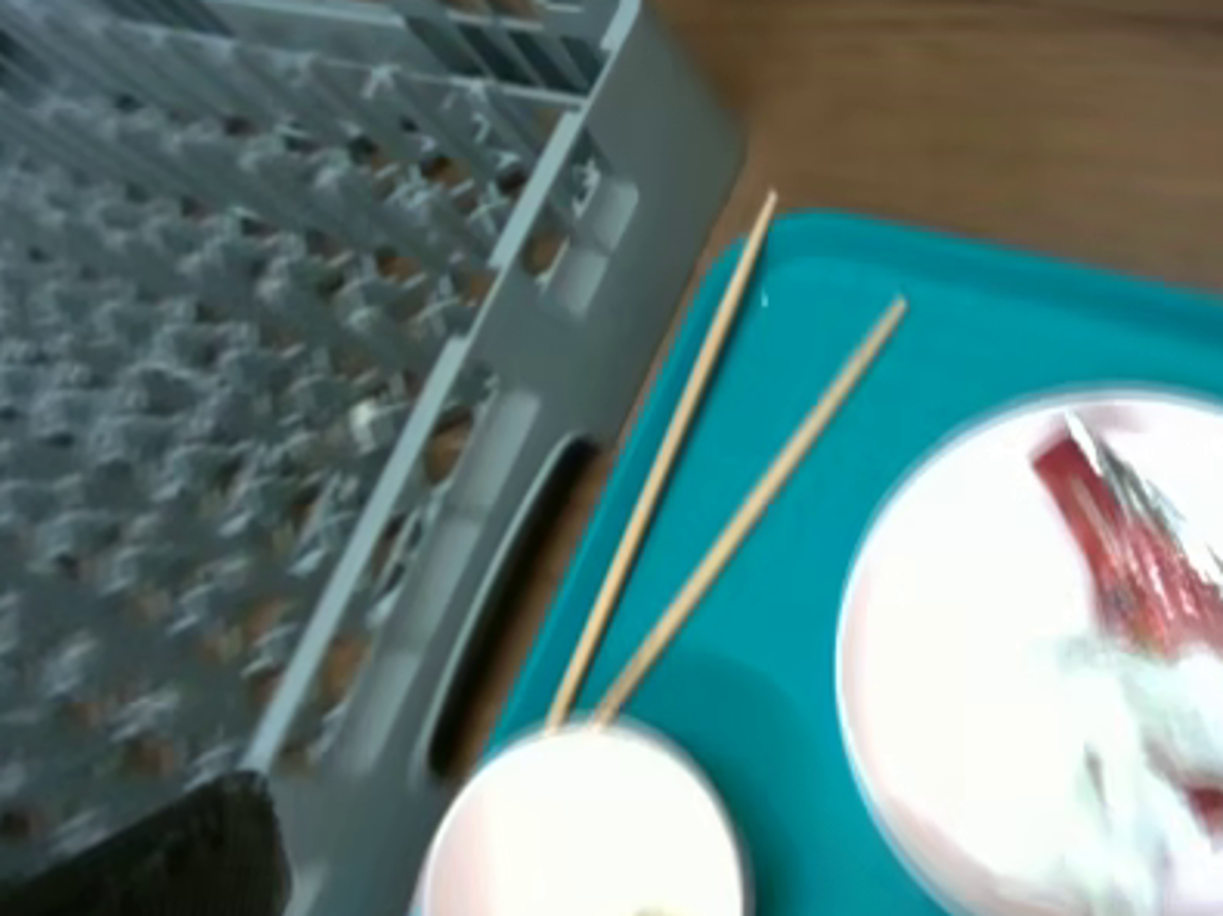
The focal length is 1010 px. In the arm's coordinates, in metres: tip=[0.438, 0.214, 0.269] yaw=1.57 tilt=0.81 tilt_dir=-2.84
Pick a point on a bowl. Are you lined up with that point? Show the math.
Bowl: at (970, 577)
Going straight down, the gripper lands at: (995, 820)
Offset right in the image ≈ -0.003 m
Offset up in the image ≈ 0.081 m
Image right, in the arm's axes = (cos(yaw), sin(yaw)) = (cos(1.57), sin(1.57)) = (0.001, 1.000)
Image up, in the arm's axes = (-sin(yaw), cos(yaw)) = (-1.000, 0.001)
Move = offset right × image right + offset up × image up = -0.003 × (0.001, 1.000) + 0.081 × (-1.000, 0.001) = (-0.081, -0.003) m
Goal = tip + move = (0.438, 0.214) + (-0.081, -0.003) = (0.357, 0.211) m
Length of the move = √((-0.081)² + (-0.003)²) = 0.081 m
Lined up (within 0.02 m)? 0.081 ≥ 0.02, so no
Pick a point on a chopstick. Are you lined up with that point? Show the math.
Chopstick: at (750, 252)
Going straight down, the gripper lands at: (995, 820)
Offset right in the image ≈ -0.084 m
Offset up in the image ≈ 0.223 m
Image right, in the arm's axes = (cos(yaw), sin(yaw)) = (cos(1.57), sin(1.57)) = (0.001, 1.000)
Image up, in the arm's axes = (-sin(yaw), cos(yaw)) = (-1.000, 0.001)
Move = offset right × image right + offset up × image up = -0.084 × (0.001, 1.000) + 0.223 × (-1.000, 0.001) = (-0.223, -0.084) m
Goal = tip + move = (0.438, 0.214) + (-0.223, -0.084) = (0.215, 0.130) m
Length of the move = √((-0.223)² + (-0.084)²) = 0.238 m
Lined up (within 0.02 m)? 0.238 ≥ 0.02, so no
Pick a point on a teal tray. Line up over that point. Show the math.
Teal tray: at (1026, 326)
Going straight down, the gripper lands at: (995, 820)
Offset right in the image ≈ 0.024 m
Offset up in the image ≈ 0.180 m
Image right, in the arm's axes = (cos(yaw), sin(yaw)) = (cos(1.57), sin(1.57)) = (0.001, 1.000)
Image up, in the arm's axes = (-sin(yaw), cos(yaw)) = (-1.000, 0.001)
Move = offset right × image right + offset up × image up = 0.024 × (0.001, 1.000) + 0.180 × (-1.000, 0.001) = (-0.180, 0.024) m
Goal = tip + move = (0.438, 0.214) + (-0.180, 0.024) = (0.258, 0.238) m
Length of the move = √((-0.180)² + 0.024²) = 0.182 m
Lined up to begin with (within 0.02 m)? 0.182 ≥ 0.02, so no
